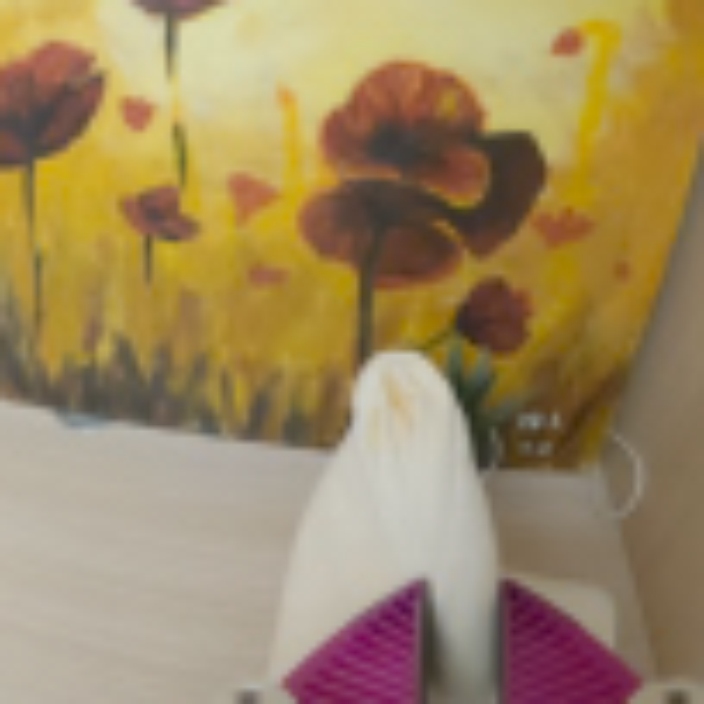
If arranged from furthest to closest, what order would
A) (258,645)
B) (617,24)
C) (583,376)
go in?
(583,376) > (258,645) > (617,24)

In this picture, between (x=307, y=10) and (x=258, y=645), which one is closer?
(x=307, y=10)

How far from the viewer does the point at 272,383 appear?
363 millimetres

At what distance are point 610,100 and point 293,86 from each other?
0.16 meters

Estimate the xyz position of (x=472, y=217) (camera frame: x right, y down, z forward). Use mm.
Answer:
(61, -70, 304)

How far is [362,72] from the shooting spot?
0.27 meters

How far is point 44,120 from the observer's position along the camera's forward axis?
0.29 meters

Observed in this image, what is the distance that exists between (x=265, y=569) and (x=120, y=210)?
0.701ft

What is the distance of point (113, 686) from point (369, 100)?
322 millimetres

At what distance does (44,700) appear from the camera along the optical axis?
0.792 feet

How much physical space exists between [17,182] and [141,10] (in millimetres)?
126

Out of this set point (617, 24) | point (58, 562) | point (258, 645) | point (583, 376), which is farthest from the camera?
point (583, 376)

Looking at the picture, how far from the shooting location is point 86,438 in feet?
1.24

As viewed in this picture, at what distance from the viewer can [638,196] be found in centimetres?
28.9

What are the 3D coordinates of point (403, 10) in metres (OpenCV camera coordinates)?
(0.019, -0.163, 0.255)

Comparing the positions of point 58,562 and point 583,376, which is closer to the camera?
point 58,562

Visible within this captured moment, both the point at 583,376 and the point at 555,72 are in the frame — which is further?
the point at 583,376

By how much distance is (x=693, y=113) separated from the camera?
0.861 ft

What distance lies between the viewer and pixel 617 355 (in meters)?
0.34

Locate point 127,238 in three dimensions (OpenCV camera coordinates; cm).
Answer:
(-13.0, -6.3, 32.3)

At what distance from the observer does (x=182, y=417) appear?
381mm

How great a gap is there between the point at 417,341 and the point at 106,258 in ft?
0.62

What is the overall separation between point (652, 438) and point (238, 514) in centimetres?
25.3
